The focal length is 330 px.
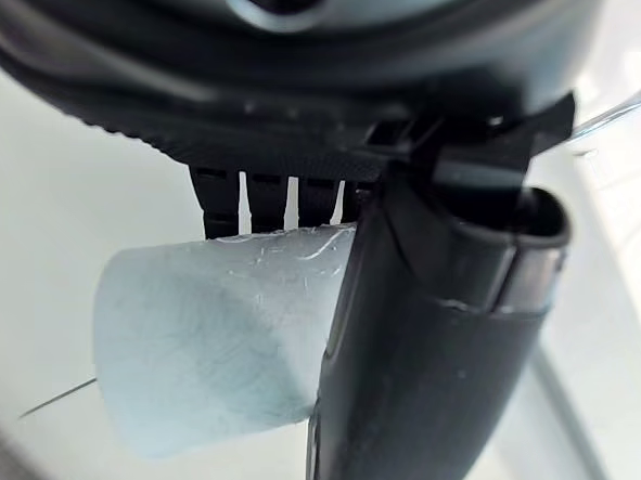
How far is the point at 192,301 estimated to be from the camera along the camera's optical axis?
0.09 metres

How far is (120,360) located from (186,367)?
1.6 centimetres

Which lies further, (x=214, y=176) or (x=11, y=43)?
(x=214, y=176)

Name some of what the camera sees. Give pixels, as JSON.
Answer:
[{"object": "pale cup", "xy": [210, 341]}]

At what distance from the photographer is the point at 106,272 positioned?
0.10 meters

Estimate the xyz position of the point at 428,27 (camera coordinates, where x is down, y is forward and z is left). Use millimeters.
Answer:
(-25, 40, -13)

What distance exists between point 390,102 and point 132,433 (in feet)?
0.32

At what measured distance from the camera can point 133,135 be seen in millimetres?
66

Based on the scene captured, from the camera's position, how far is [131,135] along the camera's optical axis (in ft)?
0.22

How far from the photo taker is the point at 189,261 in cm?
9.8

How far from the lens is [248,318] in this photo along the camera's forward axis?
0.300ft

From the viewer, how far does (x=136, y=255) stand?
99 mm

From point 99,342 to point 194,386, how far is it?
27 mm

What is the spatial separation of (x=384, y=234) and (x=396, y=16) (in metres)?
0.03

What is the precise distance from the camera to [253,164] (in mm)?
91

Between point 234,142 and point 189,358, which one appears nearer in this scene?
point 234,142

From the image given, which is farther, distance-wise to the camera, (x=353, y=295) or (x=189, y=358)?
(x=189, y=358)

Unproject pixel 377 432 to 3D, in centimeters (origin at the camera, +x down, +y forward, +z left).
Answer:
(3.5, 5.8, -1.0)
